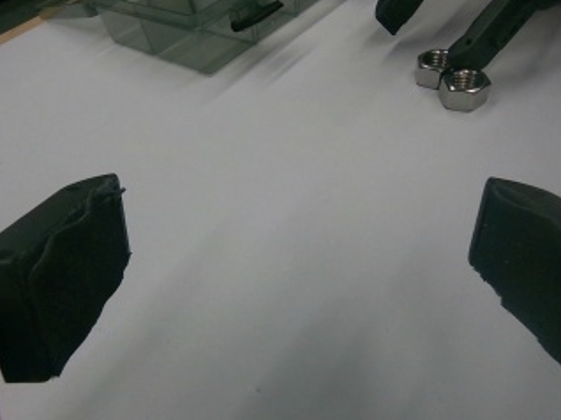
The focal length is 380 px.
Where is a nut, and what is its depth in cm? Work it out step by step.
Location: (464, 83)
Edge pixels: (465, 69), (465, 110)
Apparent size = 110 - 69 = 41 px
Real size ≈ 2.2 cm
Depth = focal length · real size / apparent size = 380 · 2.2 / 41 = 20.4 cm
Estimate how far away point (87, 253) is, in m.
0.079
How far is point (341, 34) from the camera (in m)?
0.273
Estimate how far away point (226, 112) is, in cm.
23.2
